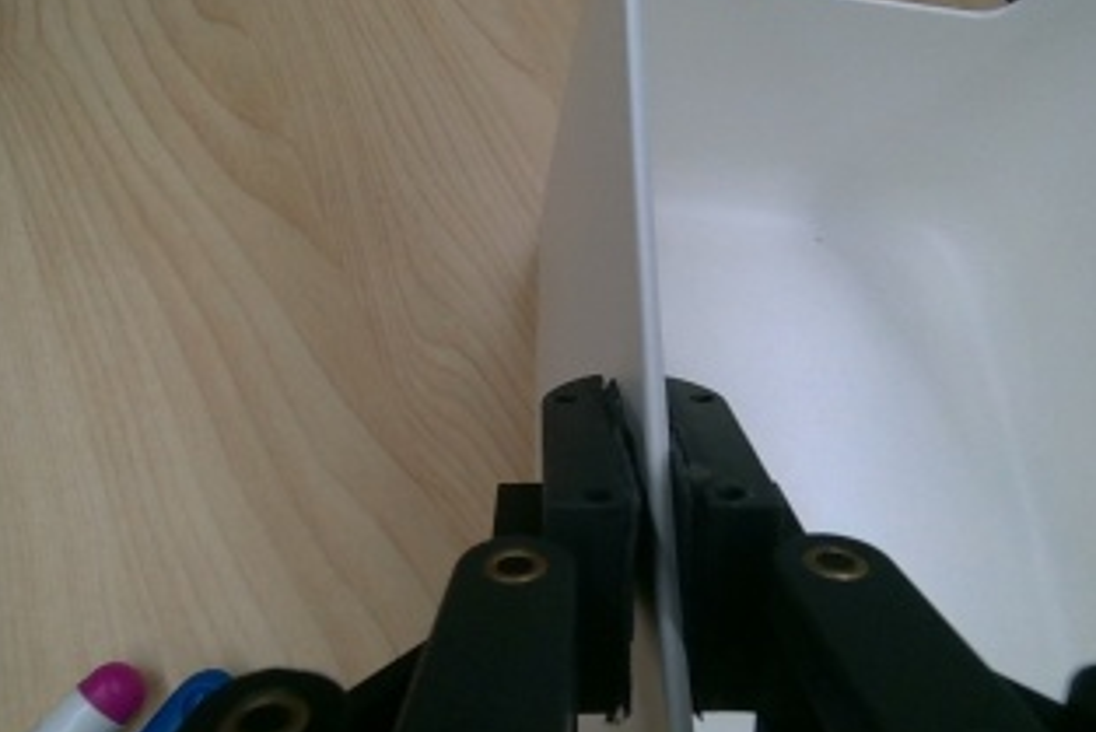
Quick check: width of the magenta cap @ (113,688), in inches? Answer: 0.5 inches
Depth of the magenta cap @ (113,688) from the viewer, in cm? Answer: 18.3 centimetres
